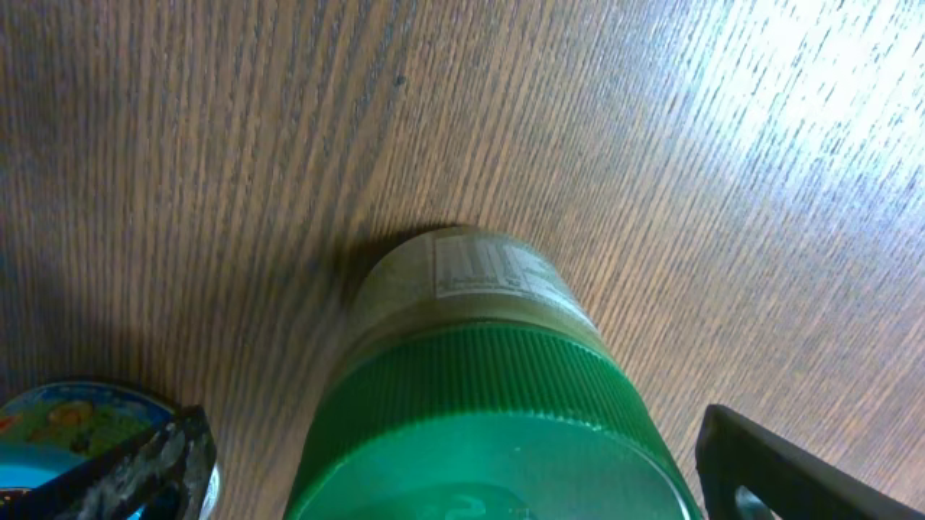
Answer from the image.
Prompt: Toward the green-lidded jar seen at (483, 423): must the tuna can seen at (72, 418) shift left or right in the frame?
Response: right

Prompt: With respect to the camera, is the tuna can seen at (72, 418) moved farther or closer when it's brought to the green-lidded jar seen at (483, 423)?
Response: closer

